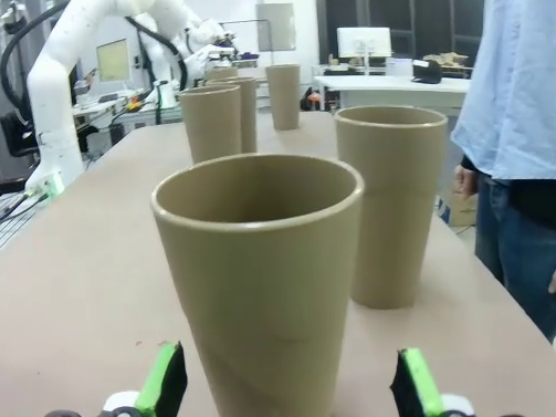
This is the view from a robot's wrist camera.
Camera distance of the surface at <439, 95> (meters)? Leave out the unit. 1.848
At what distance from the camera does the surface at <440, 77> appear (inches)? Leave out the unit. 80.1
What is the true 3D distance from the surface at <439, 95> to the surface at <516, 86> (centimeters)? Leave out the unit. 148.8
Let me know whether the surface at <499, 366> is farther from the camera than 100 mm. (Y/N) Y.
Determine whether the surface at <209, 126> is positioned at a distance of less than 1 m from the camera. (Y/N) Y.
